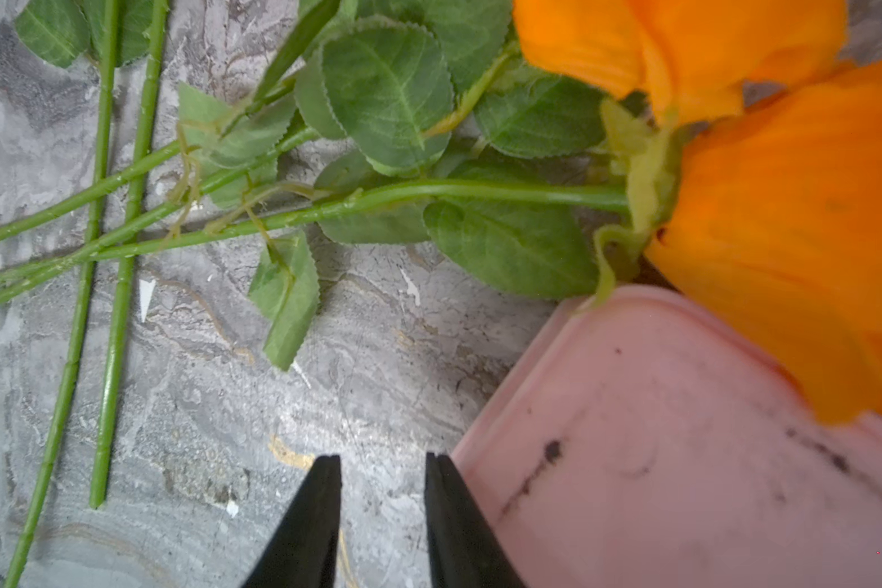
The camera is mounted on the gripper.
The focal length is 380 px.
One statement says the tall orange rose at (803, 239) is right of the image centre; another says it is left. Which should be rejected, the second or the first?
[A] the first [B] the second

B

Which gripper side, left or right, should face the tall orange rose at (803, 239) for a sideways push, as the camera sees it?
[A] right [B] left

A

